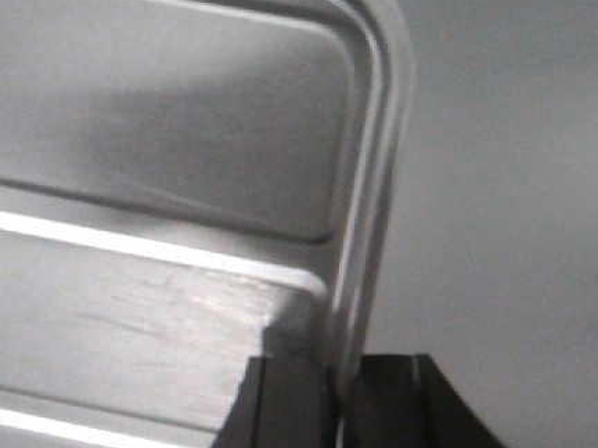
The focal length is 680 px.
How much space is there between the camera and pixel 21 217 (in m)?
0.144

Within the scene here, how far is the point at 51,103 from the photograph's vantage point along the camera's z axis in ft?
0.449

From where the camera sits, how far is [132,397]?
0.152 m

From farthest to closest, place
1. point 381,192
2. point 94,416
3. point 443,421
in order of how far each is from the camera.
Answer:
1. point 94,416
2. point 381,192
3. point 443,421

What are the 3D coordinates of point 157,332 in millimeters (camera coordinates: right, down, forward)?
(-30, 23, 147)

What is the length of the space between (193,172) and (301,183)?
0.021m

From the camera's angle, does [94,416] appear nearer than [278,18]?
No

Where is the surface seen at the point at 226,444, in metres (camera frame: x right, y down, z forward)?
(-0.009, 0.029, 0.090)

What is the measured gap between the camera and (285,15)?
0.402ft

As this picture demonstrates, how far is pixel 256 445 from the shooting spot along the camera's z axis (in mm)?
89

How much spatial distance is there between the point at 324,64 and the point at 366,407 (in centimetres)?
6.2

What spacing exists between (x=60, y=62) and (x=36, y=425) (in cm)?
8.0

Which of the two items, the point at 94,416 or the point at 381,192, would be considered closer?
the point at 381,192

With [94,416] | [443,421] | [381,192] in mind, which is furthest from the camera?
[94,416]

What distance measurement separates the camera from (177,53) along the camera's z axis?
0.425 ft

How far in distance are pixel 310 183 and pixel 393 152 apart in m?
0.019

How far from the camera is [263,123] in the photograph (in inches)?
5.12

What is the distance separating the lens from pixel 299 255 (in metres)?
0.135

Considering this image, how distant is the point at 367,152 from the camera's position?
0.124m

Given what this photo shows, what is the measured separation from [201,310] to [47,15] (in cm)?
6.5

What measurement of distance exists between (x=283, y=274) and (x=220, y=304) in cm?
1.6

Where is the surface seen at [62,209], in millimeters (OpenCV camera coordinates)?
(-48, -3, 143)

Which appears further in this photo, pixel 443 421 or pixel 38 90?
pixel 38 90
